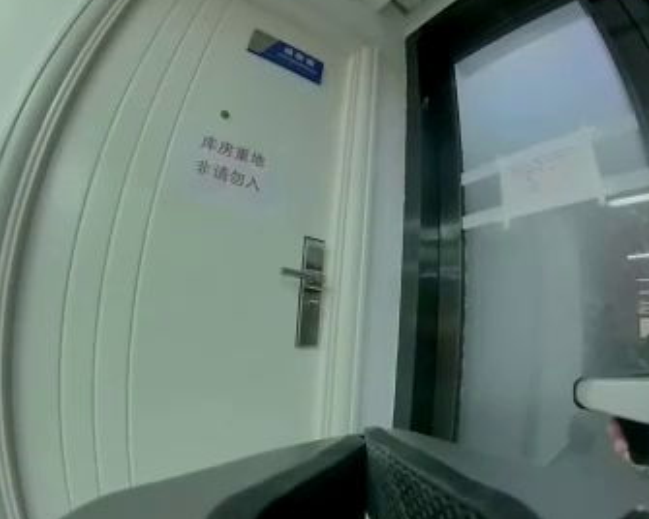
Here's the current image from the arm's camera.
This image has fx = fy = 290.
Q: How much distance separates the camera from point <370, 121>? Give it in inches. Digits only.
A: 44.1
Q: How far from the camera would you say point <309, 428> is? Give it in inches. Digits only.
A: 31.5
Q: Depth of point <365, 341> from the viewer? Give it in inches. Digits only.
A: 36.8
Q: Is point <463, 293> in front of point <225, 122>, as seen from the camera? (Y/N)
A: N
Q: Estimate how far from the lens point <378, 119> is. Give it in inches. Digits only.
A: 46.6
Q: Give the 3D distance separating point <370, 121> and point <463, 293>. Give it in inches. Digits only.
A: 30.4
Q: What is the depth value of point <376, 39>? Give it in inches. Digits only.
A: 51.6
